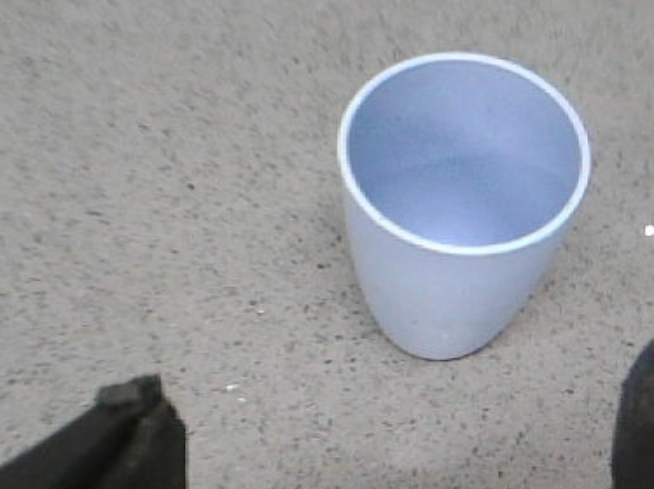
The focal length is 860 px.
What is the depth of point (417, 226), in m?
0.347
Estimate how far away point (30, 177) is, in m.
0.376
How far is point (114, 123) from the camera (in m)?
0.394
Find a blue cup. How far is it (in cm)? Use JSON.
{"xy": [466, 159], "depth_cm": 31.8}
